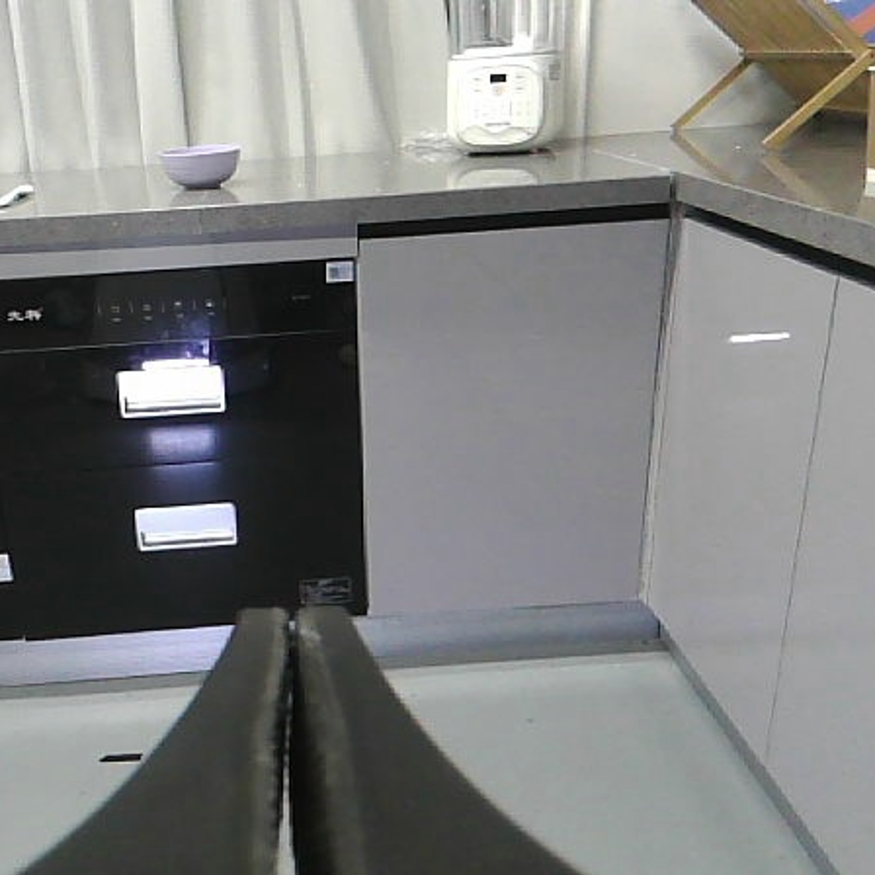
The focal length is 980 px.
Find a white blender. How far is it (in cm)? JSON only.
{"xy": [504, 69], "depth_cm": 169.0}
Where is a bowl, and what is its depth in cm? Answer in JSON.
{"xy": [198, 166], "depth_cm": 153.1}
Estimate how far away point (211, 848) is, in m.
0.070
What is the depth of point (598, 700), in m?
1.597
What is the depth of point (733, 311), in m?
1.266
